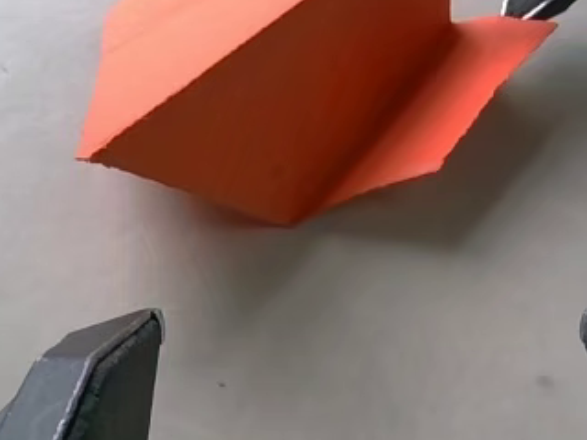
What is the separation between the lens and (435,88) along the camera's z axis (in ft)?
0.66

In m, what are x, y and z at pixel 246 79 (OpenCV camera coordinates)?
(-0.010, -0.029, 0.153)

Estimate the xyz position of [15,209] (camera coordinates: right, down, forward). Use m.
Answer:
(-0.061, -0.002, 0.161)

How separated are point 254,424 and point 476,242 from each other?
75 millimetres

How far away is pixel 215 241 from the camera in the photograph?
0.548 feet

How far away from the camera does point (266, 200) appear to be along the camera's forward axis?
0.556ft

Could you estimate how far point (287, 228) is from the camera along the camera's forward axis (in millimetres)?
174

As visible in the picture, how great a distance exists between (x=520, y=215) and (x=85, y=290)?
110 millimetres

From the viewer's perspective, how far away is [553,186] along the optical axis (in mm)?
197

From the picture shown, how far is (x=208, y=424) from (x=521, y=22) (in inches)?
5.69

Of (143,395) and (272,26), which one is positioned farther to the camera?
(272,26)

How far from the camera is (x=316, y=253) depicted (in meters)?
0.17

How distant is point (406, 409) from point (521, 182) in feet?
0.26

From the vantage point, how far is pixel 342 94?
182 millimetres

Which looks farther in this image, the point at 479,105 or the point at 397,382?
the point at 479,105

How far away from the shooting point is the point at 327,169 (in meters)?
0.18

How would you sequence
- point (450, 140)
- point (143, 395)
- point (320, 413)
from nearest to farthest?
point (143, 395)
point (320, 413)
point (450, 140)

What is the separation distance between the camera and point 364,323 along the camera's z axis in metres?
0.16

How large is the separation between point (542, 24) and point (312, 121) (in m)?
0.08

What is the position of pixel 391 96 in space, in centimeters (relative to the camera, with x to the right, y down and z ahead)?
(2.7, -3.3, 20.0)

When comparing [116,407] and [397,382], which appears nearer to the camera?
[116,407]

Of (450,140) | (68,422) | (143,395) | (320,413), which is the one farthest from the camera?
(450,140)

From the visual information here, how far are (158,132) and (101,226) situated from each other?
0.108 ft
